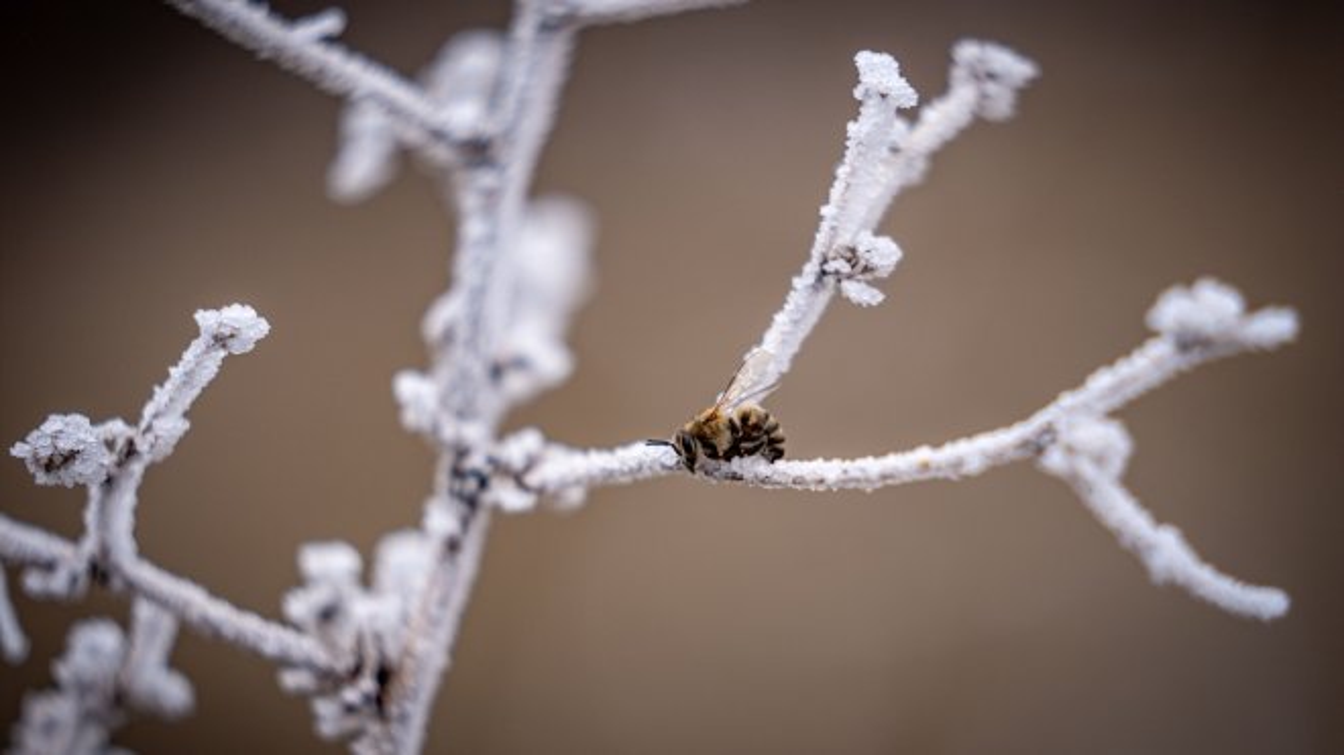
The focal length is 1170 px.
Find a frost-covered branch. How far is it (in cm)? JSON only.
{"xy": [1039, 438], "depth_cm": 13.1}
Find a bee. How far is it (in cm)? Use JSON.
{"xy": [734, 420], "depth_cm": 12.9}
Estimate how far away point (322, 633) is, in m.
0.150
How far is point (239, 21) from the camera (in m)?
0.147
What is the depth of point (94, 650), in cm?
16.9
